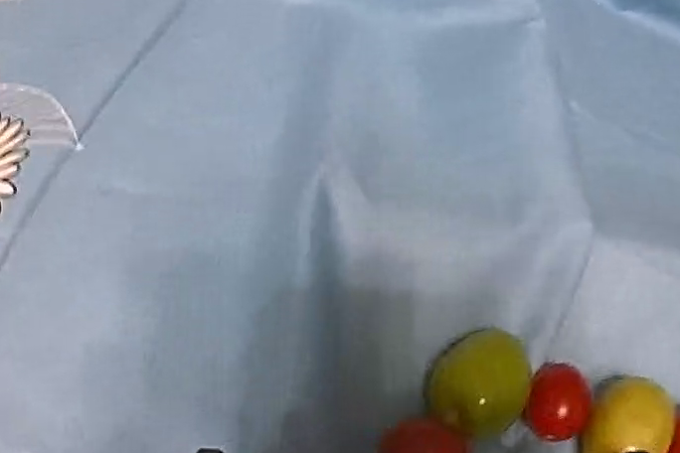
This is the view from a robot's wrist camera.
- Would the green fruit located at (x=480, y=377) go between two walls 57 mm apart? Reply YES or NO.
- YES.
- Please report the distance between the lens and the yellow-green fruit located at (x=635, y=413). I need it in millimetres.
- Approximately 209 mm.
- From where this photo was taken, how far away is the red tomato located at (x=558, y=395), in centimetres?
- Approximately 21.6 cm.
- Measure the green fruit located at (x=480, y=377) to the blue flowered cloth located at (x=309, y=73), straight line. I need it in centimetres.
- Approximately 17.6 cm.
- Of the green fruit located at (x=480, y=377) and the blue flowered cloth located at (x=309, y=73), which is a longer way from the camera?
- The blue flowered cloth.
